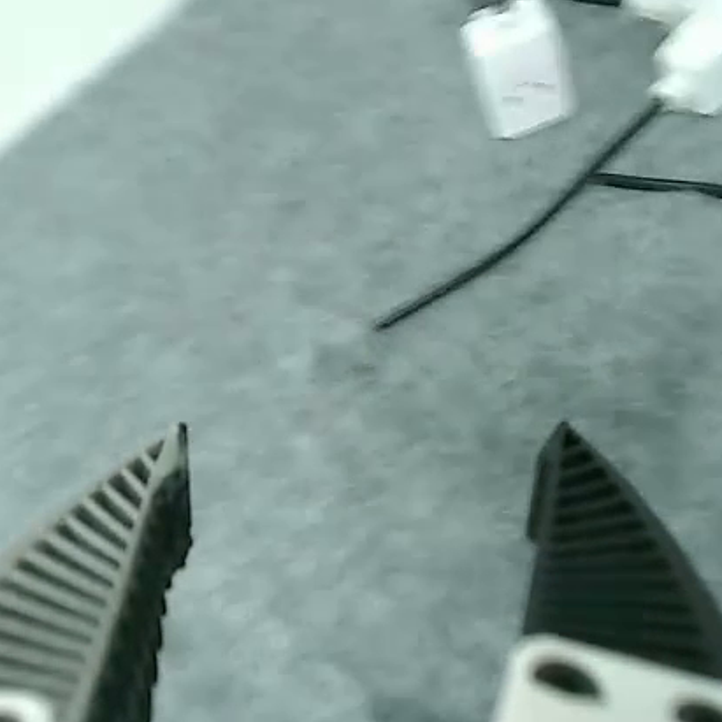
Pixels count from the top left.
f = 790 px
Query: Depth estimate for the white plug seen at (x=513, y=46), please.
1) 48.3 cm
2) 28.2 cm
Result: 2
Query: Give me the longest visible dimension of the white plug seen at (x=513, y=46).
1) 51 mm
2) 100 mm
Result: 1
